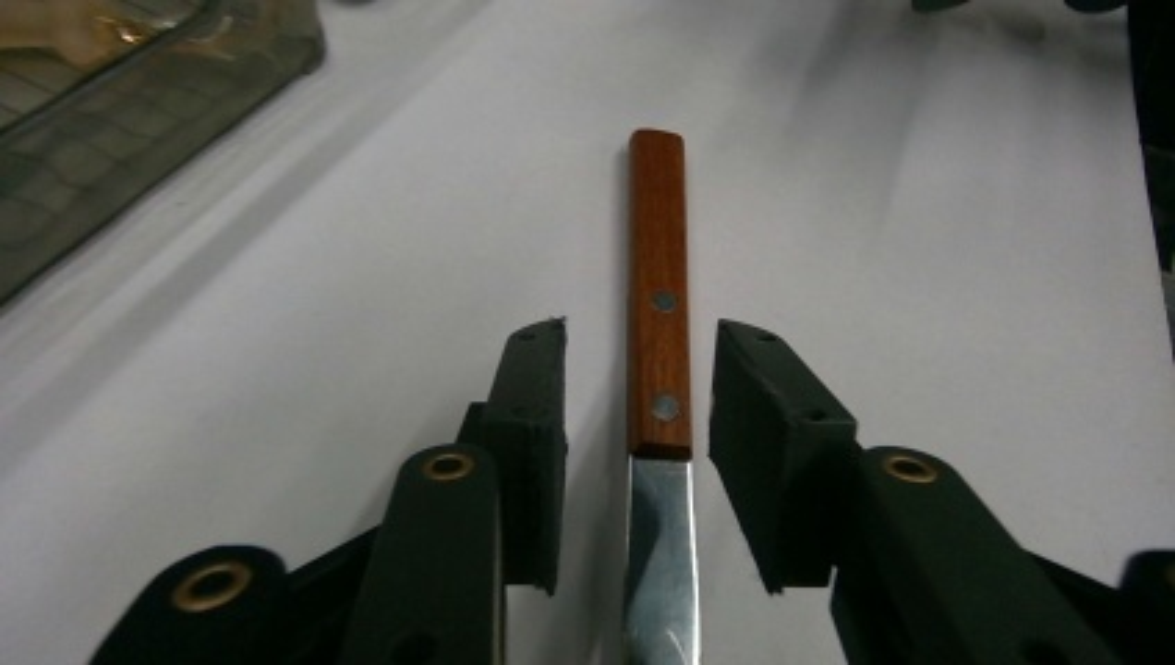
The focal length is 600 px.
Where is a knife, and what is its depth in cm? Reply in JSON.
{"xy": [663, 555], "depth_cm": 11.3}
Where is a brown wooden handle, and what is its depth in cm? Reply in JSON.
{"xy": [658, 436], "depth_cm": 12.2}
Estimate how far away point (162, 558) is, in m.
0.107
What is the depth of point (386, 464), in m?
0.121
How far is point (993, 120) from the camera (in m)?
0.215
